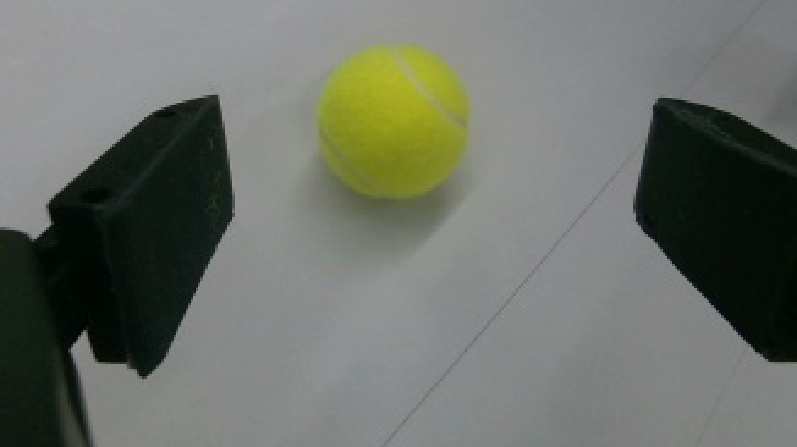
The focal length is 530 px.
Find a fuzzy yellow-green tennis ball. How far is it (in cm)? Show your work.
Pixel: (394, 106)
Edge pixels: (393, 47), (393, 196)
Size in pixels = 196 - 47 = 149 px
Actual size ≈ 6.1 cm
Distance from the camera = focal length * actual size / size in pixels = 530 * 6.1 / 149 = 21.7 cm
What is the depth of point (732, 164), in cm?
8.0
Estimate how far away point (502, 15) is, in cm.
33.5
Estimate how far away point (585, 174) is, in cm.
27.8
